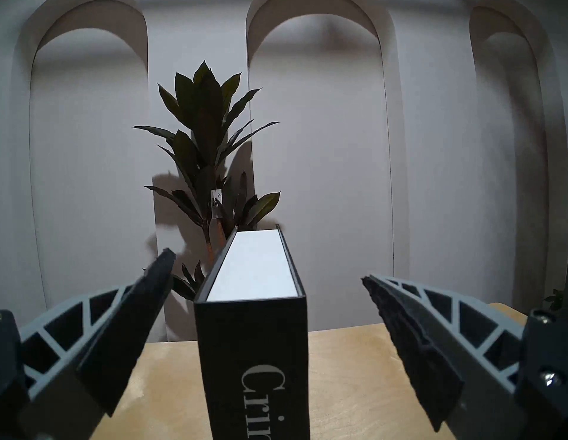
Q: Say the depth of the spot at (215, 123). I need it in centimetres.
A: 110.2 cm
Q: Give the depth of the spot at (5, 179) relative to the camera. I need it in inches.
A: 48.7 in
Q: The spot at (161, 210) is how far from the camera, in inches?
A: 53.8 in
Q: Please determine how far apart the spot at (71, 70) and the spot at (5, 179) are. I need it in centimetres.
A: 70.2 cm
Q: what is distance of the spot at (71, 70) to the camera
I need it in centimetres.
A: 138.4 cm
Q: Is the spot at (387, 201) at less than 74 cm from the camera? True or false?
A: False
